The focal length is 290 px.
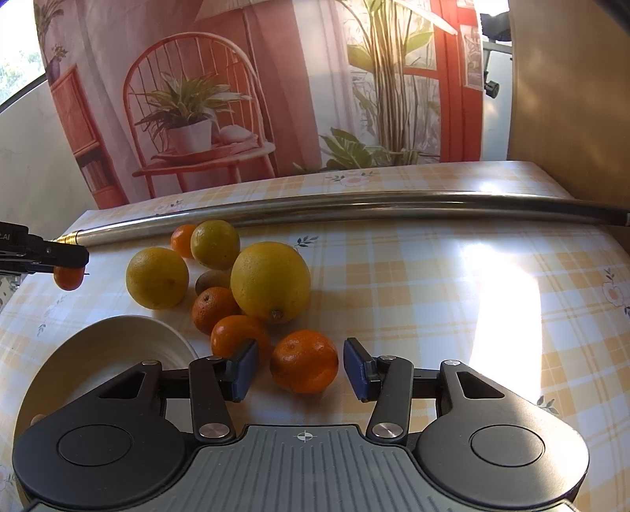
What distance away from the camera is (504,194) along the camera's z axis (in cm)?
24.4

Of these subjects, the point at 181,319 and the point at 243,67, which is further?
the point at 243,67

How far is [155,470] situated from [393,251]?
0.241 meters

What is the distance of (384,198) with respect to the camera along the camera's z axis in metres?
0.272

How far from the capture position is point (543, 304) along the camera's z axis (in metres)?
0.173

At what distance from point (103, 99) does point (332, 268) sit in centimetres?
86.1

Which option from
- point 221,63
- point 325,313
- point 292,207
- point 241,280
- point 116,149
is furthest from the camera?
point 116,149

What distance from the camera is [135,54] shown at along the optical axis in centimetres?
50.2

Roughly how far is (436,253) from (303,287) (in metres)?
0.127

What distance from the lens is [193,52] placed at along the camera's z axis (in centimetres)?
50.7

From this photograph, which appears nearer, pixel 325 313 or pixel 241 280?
pixel 241 280

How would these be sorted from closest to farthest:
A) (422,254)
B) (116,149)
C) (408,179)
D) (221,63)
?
(422,254), (408,179), (221,63), (116,149)

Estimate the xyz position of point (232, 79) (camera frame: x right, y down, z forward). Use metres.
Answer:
(-0.162, -0.451, 0.555)

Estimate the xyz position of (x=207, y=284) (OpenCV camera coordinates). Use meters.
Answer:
(-0.077, 0.007, 0.231)

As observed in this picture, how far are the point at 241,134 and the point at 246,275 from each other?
0.592 m

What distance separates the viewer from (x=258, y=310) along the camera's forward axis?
18.5cm

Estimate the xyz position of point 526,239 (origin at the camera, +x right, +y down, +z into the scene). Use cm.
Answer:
(22.0, -3.6, 22.7)

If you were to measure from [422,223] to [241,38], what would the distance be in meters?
0.570

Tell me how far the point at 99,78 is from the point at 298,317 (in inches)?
35.17

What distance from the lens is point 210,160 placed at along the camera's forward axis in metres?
0.716

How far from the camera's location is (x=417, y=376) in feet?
0.290

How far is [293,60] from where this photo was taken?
0.510 m
